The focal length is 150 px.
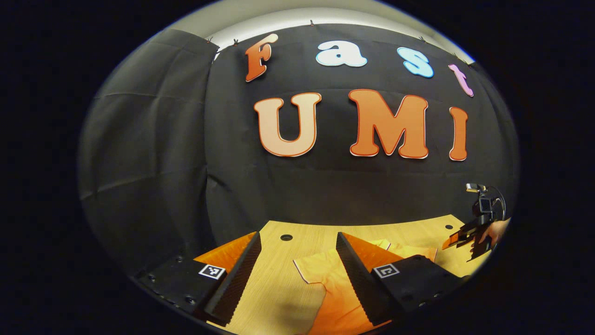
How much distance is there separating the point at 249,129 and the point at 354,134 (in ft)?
1.678

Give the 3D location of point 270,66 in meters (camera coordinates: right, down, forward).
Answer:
(-0.140, -0.624, 0.595)

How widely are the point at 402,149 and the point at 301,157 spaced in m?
0.465

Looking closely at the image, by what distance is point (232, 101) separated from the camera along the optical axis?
675 mm

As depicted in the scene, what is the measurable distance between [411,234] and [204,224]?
1067 millimetres

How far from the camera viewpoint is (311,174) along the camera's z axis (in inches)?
26.05

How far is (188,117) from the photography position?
0.559 metres

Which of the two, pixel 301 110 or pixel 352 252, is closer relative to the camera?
pixel 352 252

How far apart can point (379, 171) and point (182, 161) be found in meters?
0.907

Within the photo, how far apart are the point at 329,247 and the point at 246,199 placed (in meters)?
0.485

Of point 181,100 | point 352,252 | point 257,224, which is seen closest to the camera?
point 352,252

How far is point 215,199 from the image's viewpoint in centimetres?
70.2

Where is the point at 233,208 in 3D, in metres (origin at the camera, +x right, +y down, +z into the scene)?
(-0.344, 0.234, 0.734)

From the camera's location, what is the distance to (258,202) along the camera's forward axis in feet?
2.485

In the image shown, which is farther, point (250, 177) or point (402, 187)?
point (250, 177)

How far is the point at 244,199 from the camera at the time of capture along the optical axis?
73.1cm

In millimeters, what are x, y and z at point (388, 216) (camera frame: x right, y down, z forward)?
(464, 262, 614)

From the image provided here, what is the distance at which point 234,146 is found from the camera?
70.3 cm

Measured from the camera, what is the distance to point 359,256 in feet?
0.303

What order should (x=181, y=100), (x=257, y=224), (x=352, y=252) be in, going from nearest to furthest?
(x=352, y=252) → (x=181, y=100) → (x=257, y=224)

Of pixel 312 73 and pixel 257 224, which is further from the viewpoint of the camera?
pixel 257 224

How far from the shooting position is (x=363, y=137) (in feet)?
1.879

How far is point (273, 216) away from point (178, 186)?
0.521 meters
